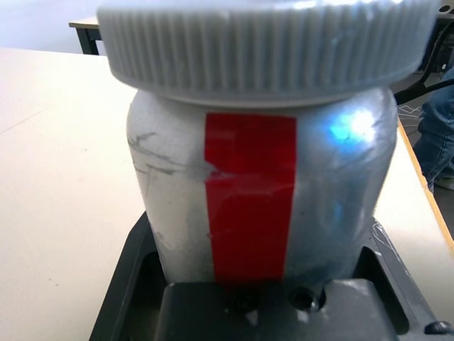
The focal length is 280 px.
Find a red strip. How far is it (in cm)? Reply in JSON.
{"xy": [251, 148], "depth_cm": 5.0}
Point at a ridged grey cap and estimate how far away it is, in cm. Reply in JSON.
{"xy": [225, 52], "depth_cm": 4.4}
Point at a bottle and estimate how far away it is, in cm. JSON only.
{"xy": [262, 118], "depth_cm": 4.9}
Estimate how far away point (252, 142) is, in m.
0.050
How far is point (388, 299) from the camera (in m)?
0.068
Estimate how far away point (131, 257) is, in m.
0.080
